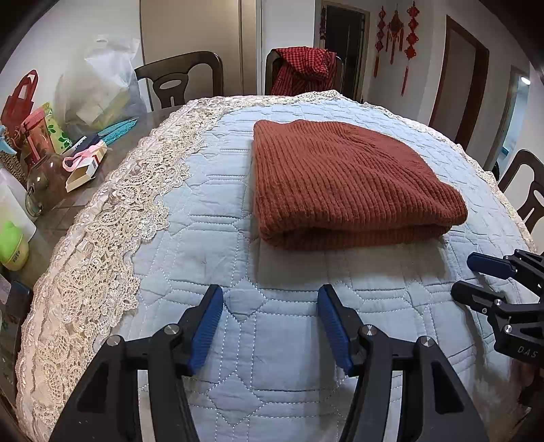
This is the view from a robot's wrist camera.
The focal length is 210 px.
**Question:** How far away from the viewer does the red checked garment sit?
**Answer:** 0.727 m

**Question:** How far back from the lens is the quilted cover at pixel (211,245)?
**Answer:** 0.146 m

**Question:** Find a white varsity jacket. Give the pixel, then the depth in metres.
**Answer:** not in the image

